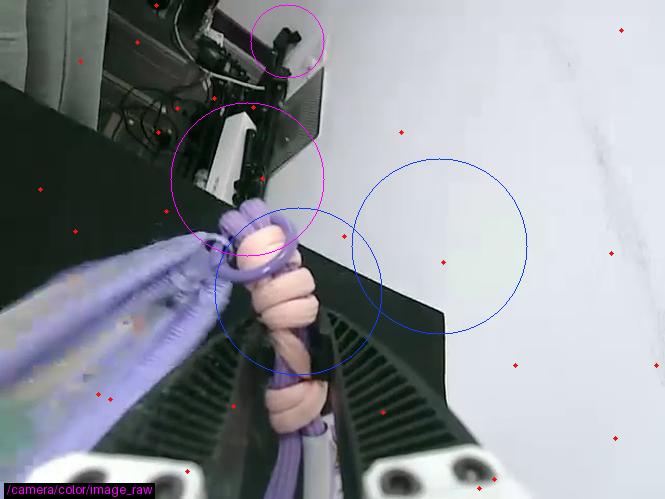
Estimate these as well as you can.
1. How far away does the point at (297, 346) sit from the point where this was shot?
around 12.8 cm
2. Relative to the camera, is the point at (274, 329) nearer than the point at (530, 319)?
yes
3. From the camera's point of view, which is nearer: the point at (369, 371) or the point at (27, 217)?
the point at (369, 371)
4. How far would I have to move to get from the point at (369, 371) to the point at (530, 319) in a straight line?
around 48.6 cm
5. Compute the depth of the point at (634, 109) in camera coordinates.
around 54.0 cm
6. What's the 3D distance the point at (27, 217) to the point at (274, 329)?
around 28.5 cm
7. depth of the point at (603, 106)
around 57.3 cm
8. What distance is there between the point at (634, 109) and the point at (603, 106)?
around 3.9 cm
